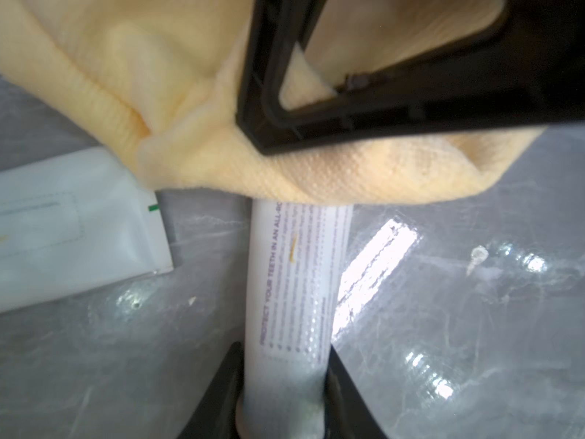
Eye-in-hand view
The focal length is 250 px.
how far away is pixel [486, 234] from the camera in this shot
Tell me briefly.
Pixel [486, 234] sits about 0.119 m away.
how far away is pixel [94, 195] from the camera in this shot
Tell me briefly.
Pixel [94, 195] sits about 0.081 m away.
how far away is pixel [219, 155] from the camera in this shot
Tell me briefly.
Pixel [219, 155] sits about 0.075 m away.
how far away is pixel [453, 386] from the camera in this shot
Tell me briefly.
Pixel [453, 386] sits about 0.114 m away.
how far away is pixel [544, 195] from the camera in this shot
Tell me briefly.
Pixel [544, 195] sits about 0.125 m away.
how far away is pixel [104, 332] from the camera in this shot
Tell me briefly.
Pixel [104, 332] sits about 0.089 m away.
How far is pixel [544, 195] located from pixel [104, 332]? Tell me briefly.
roughly 0.202 m
In this picture, how far from the camera is pixel [47, 229]? Tell me briefly.
Close to 0.075 m.
